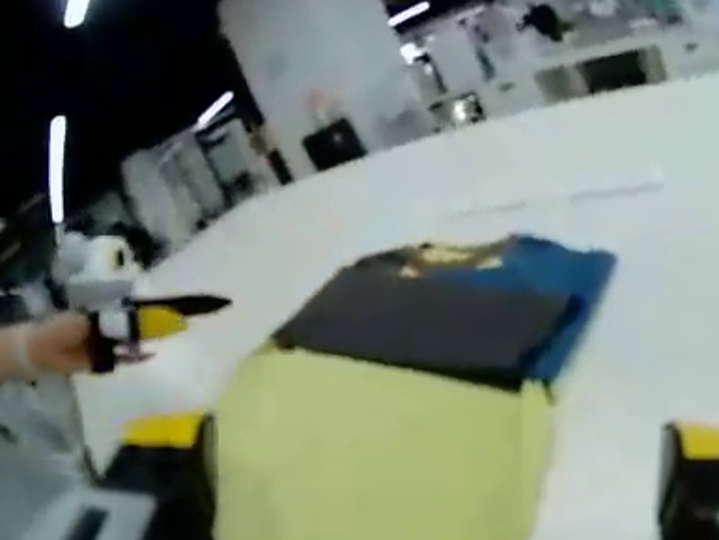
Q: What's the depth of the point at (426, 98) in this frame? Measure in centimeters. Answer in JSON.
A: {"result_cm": 255.3}
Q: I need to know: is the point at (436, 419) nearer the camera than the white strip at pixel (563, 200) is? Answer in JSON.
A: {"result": true}
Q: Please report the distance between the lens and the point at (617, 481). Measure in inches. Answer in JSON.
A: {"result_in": 5.8}
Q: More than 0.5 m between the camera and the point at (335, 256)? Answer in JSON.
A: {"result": true}
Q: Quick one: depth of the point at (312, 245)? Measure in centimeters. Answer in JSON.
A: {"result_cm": 74.2}
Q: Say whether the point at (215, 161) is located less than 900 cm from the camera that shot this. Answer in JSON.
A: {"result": true}
